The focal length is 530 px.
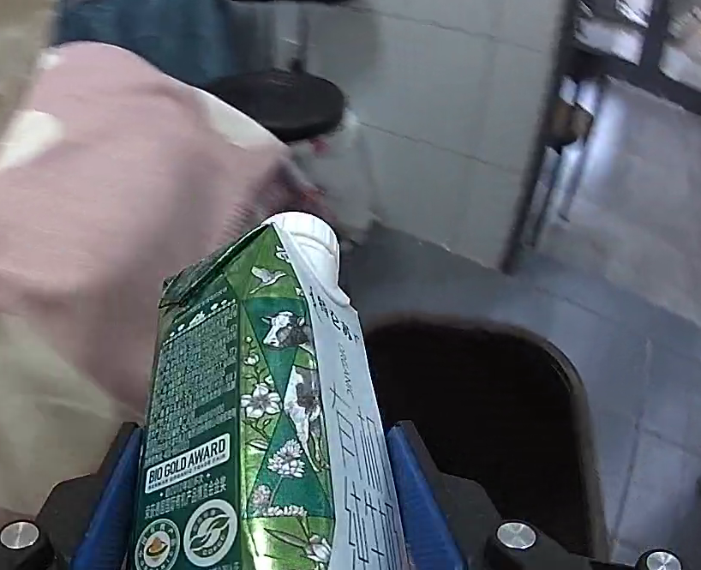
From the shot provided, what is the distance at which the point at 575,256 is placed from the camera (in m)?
1.701

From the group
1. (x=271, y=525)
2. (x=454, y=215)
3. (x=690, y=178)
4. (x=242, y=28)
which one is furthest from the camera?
(x=690, y=178)

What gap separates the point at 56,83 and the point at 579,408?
460mm

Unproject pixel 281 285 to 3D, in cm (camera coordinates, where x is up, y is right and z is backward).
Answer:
(0.0, -1.7, -12.8)

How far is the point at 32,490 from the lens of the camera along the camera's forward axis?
0.448 ft

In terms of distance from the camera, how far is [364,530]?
0.292 feet

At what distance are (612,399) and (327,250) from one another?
1.105m

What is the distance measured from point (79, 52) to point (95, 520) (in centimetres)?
43.9

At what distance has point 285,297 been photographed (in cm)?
12.5

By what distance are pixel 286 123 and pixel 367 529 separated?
88.0 centimetres

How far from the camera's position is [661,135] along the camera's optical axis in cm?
281.4

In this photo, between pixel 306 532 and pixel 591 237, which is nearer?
pixel 306 532

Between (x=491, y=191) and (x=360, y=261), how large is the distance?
369 millimetres

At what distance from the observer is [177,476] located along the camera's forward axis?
0.093m

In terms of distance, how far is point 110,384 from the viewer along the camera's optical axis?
7.72 inches

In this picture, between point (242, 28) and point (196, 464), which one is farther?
point (242, 28)

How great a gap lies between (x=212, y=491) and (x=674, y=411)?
1.260 metres

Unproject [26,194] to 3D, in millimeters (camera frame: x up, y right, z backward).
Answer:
(46, -155, -219)

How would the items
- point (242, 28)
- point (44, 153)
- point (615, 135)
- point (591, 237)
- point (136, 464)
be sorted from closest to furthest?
point (136, 464) → point (44, 153) → point (242, 28) → point (591, 237) → point (615, 135)

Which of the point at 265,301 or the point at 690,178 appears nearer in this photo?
the point at 265,301

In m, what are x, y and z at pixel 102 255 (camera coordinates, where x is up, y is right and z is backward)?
(0.014, -0.105, -0.207)

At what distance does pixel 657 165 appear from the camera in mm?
2440

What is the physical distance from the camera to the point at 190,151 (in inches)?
11.89
